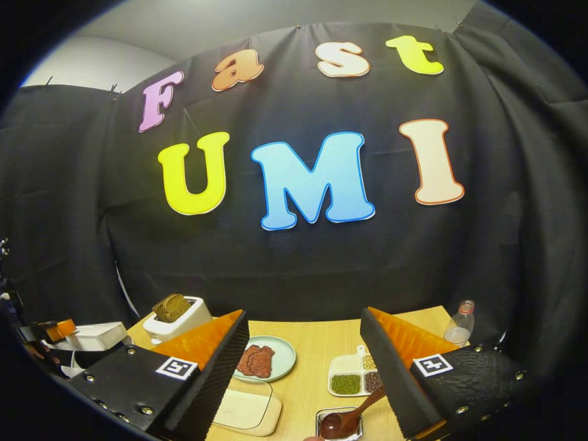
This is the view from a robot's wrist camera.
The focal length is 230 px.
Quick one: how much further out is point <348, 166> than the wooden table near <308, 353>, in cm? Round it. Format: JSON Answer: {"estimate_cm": 11}
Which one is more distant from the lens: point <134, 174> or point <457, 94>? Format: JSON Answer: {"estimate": "point <134, 174>"}
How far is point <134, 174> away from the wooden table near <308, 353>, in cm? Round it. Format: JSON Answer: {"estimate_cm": 95}
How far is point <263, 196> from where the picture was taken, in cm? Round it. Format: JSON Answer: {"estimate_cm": 64}
